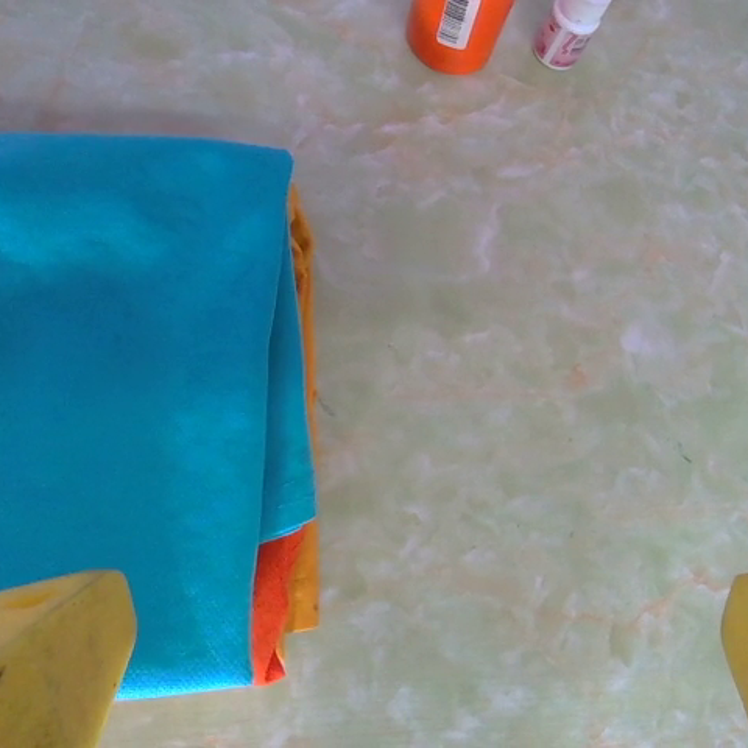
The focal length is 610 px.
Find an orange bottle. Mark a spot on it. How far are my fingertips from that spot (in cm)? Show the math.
Where the fingertips would meet: at (426, 565), depth ≈ 9.5 cm
Orange bottle: at (452, 35), depth ≈ 32.3 cm
Forward = object depth − fingertip depth = 32.3 − 9.5 = 22.8 cm
Right of the fingertips ≈ 1.7 cm
Down from the fingertips ≈ -20.9 cm
Straight-line distance = √(forward² + right² + down²) = √(22.8² + 1.7² + (-20.9)²) = 31.0 cm
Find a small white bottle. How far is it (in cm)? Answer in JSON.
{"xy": [572, 22], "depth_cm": 33.7}
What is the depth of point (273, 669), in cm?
23.5
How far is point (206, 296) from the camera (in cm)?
22.9
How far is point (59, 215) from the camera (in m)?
0.220
